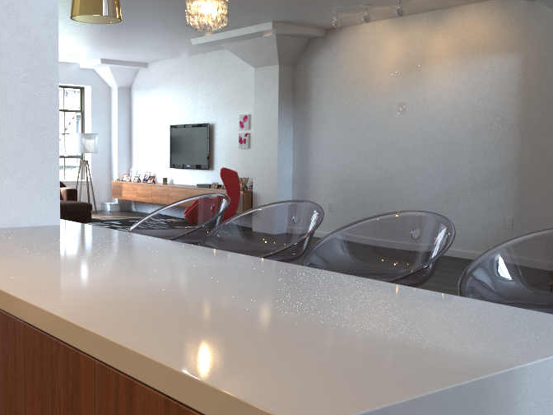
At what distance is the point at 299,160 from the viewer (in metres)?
11.0

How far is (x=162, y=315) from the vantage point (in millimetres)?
1553

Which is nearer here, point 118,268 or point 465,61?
point 118,268

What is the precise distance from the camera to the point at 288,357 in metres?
1.25

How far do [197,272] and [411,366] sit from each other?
3.38 ft

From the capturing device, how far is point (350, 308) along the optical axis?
5.46 feet

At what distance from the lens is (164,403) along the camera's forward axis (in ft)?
3.95

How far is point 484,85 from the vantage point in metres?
8.50

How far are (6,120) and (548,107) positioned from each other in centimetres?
624

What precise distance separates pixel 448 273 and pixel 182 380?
265 inches

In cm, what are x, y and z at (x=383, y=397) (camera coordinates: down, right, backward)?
(27, 15, -106)

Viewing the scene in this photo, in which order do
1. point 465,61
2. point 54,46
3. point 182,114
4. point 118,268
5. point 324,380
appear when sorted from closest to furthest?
point 324,380
point 118,268
point 54,46
point 465,61
point 182,114

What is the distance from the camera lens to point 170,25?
10.2 m

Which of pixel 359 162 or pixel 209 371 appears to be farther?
pixel 359 162

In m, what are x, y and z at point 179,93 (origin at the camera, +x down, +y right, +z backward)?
(-2.13, -1.81, -13.60)

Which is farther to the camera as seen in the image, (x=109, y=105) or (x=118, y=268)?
(x=109, y=105)

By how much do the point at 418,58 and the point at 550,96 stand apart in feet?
6.23

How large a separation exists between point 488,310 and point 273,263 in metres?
0.83

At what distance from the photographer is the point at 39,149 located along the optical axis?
336cm

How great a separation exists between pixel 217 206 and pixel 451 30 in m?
6.20

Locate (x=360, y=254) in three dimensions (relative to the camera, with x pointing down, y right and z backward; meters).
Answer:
(0.17, 0.30, -2.62)

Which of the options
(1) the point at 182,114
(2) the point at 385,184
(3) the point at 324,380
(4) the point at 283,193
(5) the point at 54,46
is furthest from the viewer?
(1) the point at 182,114

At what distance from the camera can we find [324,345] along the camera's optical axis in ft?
4.38
